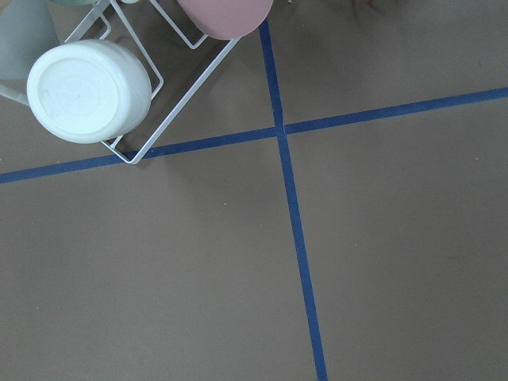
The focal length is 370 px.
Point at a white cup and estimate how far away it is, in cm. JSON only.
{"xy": [89, 87], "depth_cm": 21.8}
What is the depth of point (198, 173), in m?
0.38
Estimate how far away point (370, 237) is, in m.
0.37
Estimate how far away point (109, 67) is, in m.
0.22
